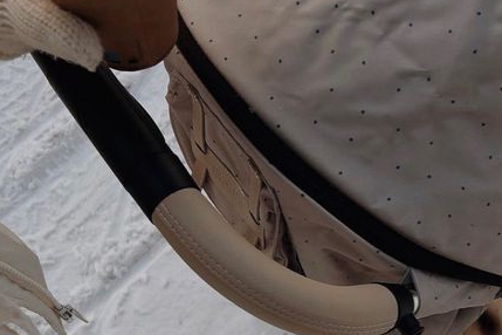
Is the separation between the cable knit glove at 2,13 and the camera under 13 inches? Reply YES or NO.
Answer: NO
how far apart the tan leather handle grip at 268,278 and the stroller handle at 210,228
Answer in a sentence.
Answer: distance from the tan leather handle grip at 268,278 to the stroller handle at 210,228 is roughly 1.9 inches
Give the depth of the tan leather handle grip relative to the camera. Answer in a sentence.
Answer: Along the camera's viewing axis, the tan leather handle grip is 31.7 inches out.
